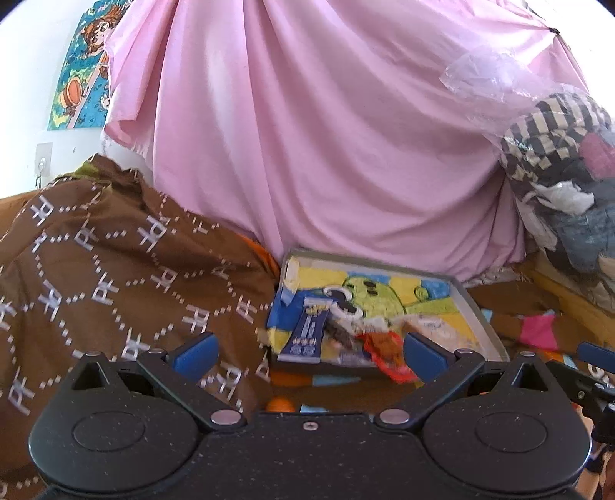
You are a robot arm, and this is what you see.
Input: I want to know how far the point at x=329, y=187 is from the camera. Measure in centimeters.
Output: 51.4cm
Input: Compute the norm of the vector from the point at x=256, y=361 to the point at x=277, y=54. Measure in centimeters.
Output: 51.6cm
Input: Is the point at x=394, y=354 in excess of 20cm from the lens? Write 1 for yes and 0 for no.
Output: 1
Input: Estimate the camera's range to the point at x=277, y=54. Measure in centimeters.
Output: 42.9cm
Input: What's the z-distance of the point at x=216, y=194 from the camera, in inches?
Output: 18.5in
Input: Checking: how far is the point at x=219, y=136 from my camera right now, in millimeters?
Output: 436mm
